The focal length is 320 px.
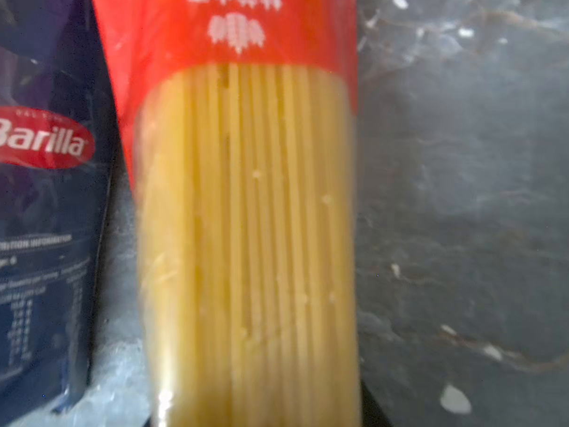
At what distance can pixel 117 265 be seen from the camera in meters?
0.13

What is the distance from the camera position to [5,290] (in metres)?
0.08

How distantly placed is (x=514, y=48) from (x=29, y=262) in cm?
14.7

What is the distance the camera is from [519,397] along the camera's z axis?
0.09 m

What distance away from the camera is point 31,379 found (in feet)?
0.32

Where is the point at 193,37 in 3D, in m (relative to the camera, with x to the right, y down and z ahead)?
(-0.018, -0.033, 0.059)

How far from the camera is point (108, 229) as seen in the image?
0.13m

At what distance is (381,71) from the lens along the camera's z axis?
9.8cm

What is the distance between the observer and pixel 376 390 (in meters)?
0.10

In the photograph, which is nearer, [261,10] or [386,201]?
[261,10]

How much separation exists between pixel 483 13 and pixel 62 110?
12.7 cm

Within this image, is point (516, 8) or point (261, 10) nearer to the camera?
point (261, 10)

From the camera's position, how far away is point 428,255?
97 mm

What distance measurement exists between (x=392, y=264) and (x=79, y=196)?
10.3 centimetres

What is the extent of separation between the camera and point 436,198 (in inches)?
3.77

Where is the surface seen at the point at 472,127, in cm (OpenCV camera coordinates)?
(5.4, -2.4, 9.2)

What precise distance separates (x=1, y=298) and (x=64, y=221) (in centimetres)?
2.5

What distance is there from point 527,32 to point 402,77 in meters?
0.03

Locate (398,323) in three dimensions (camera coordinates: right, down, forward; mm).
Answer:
(34, 31, 100)

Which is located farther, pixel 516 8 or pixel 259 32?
pixel 516 8

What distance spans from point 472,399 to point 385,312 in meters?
0.03
